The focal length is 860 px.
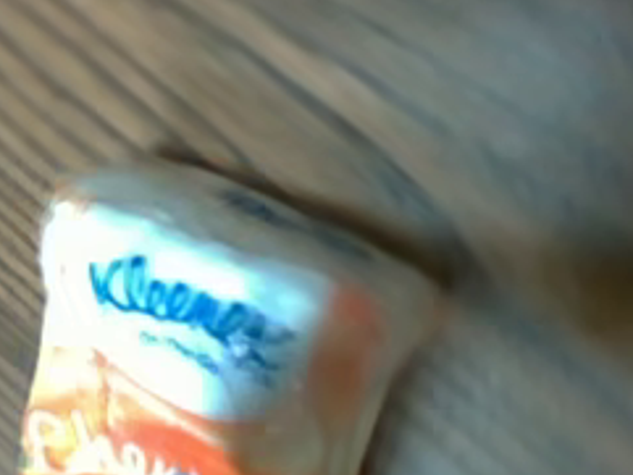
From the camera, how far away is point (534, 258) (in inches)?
4.73

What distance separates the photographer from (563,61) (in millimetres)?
113

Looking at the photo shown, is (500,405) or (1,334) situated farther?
(1,334)

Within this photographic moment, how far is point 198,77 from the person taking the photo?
0.433 feet

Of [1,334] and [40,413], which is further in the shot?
[1,334]

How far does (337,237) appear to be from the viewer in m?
0.124

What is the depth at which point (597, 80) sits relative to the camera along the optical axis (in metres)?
0.112

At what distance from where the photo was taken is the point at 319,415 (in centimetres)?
10.7

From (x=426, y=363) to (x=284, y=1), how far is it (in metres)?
0.057

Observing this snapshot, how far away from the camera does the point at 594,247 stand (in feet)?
0.384

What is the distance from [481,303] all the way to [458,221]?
0.012 meters

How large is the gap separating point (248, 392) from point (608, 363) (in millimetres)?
51

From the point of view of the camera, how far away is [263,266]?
103 millimetres

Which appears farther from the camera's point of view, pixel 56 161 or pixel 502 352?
pixel 56 161

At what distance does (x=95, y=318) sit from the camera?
0.110m

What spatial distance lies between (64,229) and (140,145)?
31mm

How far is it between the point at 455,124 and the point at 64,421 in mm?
68

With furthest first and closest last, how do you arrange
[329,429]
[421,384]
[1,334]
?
[1,334] > [421,384] > [329,429]

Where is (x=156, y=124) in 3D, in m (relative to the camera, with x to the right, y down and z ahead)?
(-0.026, -0.018, 0.136)

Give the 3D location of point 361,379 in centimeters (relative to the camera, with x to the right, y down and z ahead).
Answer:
(0.6, 1.8, 11.0)

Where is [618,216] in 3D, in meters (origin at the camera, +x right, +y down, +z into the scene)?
(0.039, -0.003, 0.115)

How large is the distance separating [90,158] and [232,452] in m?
0.062

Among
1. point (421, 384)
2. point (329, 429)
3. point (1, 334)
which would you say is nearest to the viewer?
point (329, 429)
